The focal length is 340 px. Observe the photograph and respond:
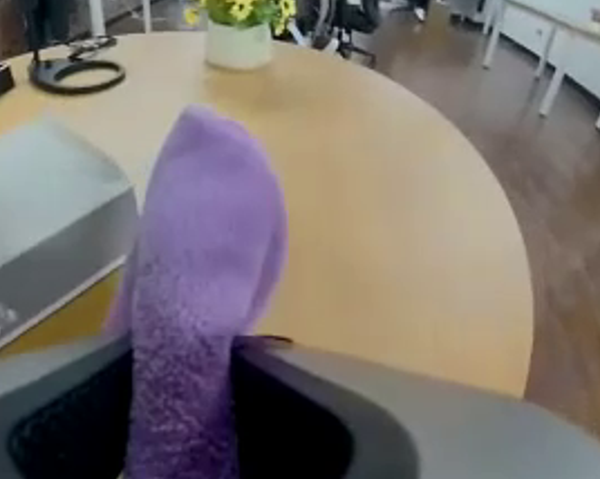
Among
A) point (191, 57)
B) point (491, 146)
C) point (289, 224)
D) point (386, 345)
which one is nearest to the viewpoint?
point (386, 345)

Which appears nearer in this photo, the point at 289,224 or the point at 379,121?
the point at 289,224

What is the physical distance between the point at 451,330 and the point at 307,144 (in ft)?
0.802

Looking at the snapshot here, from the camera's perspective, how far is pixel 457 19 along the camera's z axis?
452.9 cm

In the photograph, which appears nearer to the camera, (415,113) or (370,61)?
(415,113)

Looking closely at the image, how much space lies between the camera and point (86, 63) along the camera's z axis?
0.477 meters

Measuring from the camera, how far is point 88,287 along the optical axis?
0.206 m

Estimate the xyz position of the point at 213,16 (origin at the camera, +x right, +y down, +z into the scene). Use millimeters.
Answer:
(-123, -367, 471)

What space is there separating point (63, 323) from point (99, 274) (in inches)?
1.68

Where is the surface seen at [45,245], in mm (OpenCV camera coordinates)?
(-146, 9, 162)

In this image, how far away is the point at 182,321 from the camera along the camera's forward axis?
92 mm

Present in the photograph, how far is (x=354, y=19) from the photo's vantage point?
2.327 m

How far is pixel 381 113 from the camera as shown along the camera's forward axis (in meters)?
0.479

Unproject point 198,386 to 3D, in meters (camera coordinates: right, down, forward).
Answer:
(-0.026, 0.042, 0.091)

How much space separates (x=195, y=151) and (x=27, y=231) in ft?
0.446

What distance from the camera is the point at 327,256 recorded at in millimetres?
287

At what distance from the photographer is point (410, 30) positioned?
3.998 m

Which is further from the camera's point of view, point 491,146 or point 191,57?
point 491,146

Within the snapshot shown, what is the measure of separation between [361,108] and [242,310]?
0.445 meters

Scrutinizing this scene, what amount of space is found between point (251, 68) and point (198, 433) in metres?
0.575

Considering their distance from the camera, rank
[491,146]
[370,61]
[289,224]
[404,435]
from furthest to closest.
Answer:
[370,61]
[491,146]
[289,224]
[404,435]

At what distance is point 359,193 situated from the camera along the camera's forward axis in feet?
1.138

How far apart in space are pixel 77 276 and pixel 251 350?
0.165m
